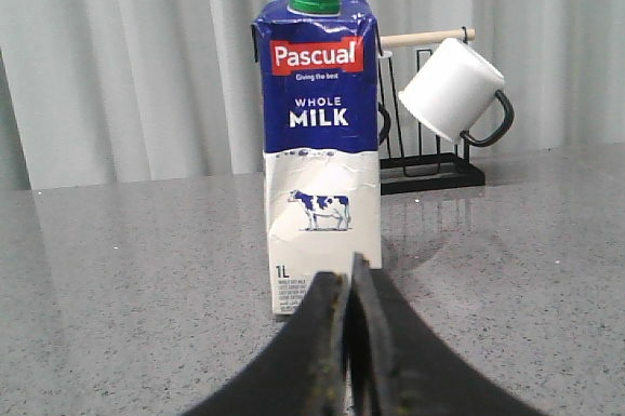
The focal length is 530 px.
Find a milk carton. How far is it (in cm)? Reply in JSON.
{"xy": [316, 36], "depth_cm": 31.1}
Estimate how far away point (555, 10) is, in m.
0.751
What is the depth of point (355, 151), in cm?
32.2
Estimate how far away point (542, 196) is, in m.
0.573
